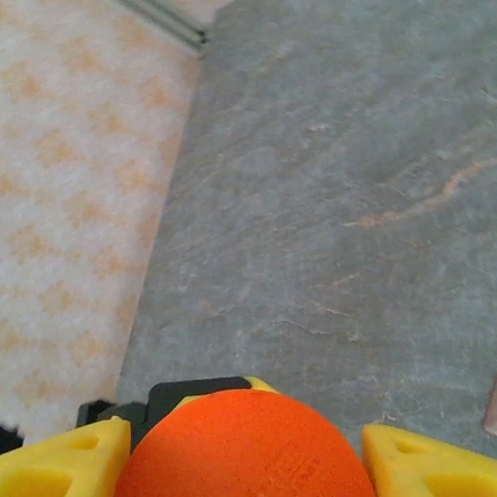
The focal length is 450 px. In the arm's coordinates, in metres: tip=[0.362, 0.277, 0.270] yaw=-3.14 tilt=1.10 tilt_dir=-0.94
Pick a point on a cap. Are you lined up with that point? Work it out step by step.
Cap: pixel (246, 475)
Where the gripper would land, going straight down: (252, 444)
Offset right in the image: about 0.012 m
Offset up in the image: about -0.005 m
Image right, in the arm's axes = (cos(yaw), sin(yaw)) = (cos(-3.14), sin(-3.14)) = (-1.000, -0.002)
Image up, in the arm's axes = (-sin(yaw), cos(yaw)) = (0.002, -1.000)
Move = offset right * image right + offset up * image up = 0.012 * (-1.000, -0.002) + (-0.005) * (0.002, -1.000) = (-0.012, 0.005) m
Target = tip + move = (0.362, 0.277) + (-0.012, 0.005) = (0.350, 0.282) m
Length of the move = sqrt((-0.012)^2 + 0.005^2) = 0.013 m
Lined up (within 0.02 m)? 0.013 < 0.02, so yes
